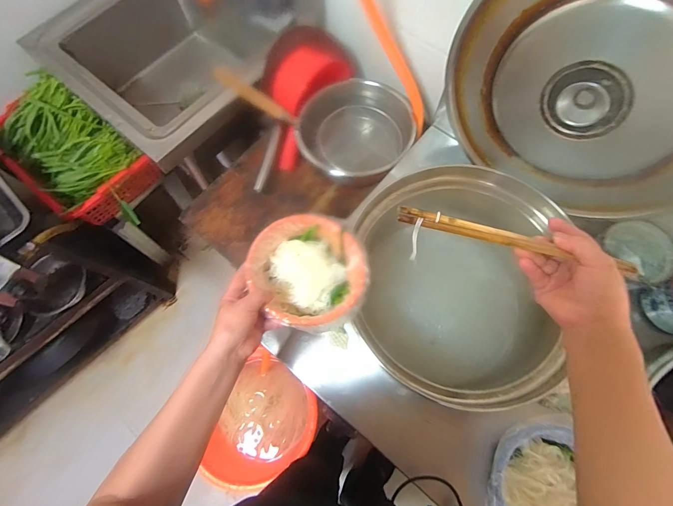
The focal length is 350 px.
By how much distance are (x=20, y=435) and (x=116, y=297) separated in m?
0.873

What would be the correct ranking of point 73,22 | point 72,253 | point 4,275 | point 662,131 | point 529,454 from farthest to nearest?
point 72,253
point 73,22
point 4,275
point 529,454
point 662,131

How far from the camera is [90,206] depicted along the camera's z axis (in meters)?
1.007

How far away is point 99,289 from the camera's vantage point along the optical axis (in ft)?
3.918

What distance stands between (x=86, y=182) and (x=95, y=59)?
41.5cm

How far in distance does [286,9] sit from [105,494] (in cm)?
110.3

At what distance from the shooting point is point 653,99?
51.4 cm

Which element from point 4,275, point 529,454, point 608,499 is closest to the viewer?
point 608,499

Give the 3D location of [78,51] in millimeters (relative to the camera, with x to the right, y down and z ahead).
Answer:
(-776, -605, 1067)

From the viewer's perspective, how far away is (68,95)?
1069 mm

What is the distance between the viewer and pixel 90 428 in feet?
5.327

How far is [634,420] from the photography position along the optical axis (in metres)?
0.334

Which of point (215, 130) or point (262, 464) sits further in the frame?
point (262, 464)

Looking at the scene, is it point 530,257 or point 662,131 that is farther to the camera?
point 662,131

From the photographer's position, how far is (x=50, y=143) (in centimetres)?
106.4

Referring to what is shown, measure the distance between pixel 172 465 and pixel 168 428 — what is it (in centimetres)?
4.2

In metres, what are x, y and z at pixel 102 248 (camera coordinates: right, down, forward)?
(-0.839, -0.015, 1.272)

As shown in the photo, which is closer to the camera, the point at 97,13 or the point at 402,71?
the point at 402,71

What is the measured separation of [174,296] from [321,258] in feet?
3.942

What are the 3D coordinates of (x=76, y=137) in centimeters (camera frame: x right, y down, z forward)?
(-77.6, -34.5, 105.9)

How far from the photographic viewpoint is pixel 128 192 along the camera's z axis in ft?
3.552

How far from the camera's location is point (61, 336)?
1245 mm

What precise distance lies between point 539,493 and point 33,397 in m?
1.848
